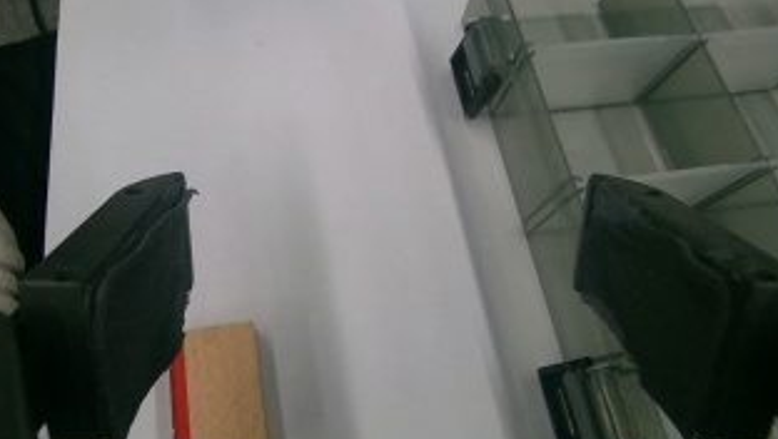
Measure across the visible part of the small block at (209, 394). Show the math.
True span ≈ 2.5 cm
Edge pixels: (170, 399), (261, 388)
Span in pixels = √((261 - 170)² + (399 - 388)²) = 92 px
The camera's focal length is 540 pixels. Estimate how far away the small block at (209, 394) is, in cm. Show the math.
Distance = focal length · true span / span in pixels = 540 · 2.5 / 92 = 14.7 cm
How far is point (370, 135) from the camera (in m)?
0.206
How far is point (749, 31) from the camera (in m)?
0.185
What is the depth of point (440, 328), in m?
0.177
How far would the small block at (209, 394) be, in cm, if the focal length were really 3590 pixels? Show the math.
Distance = focal length · true span / span in pixels = 3590 · 2.5 / 92 = 97.6 cm
